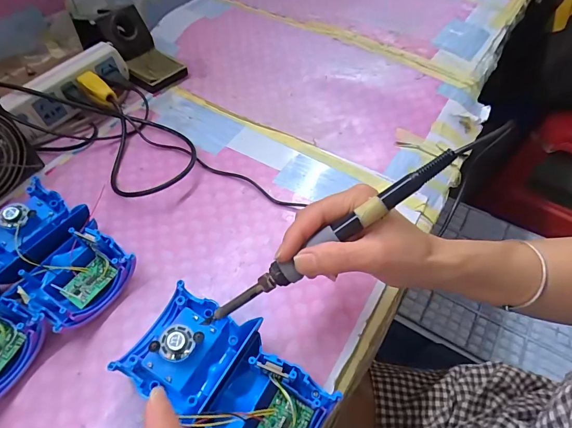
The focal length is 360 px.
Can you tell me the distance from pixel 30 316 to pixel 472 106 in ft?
1.85

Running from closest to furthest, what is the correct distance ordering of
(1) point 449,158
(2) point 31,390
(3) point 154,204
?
1. (1) point 449,158
2. (2) point 31,390
3. (3) point 154,204

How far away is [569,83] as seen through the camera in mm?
867

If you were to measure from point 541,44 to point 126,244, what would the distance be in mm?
1103

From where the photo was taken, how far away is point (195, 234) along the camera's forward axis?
0.38 metres

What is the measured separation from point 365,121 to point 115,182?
0.32 m

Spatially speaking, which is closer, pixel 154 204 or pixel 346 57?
pixel 154 204

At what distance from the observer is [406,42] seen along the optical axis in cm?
56.4

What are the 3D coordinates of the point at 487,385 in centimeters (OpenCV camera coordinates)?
(23.3, 19.8, 41.8)

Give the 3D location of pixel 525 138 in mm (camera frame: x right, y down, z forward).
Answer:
(649, -204, 980)

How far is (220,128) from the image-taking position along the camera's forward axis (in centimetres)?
47.5

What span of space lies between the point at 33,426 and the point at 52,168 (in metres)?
0.28

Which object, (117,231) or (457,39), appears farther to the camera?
(457,39)

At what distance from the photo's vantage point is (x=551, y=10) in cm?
93.0

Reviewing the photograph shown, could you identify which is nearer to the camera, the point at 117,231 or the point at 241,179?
the point at 117,231

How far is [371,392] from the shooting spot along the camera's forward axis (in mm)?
432

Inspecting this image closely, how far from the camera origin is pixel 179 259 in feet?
1.18

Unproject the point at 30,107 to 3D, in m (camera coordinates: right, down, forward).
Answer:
(-0.310, -0.130, 0.440)

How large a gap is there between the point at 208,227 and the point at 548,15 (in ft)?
3.45

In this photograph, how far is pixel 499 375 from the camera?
16.62 inches

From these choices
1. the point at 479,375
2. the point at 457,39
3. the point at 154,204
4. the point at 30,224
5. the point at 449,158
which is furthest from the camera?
the point at 457,39

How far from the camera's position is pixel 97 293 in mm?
320

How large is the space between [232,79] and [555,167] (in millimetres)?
1389
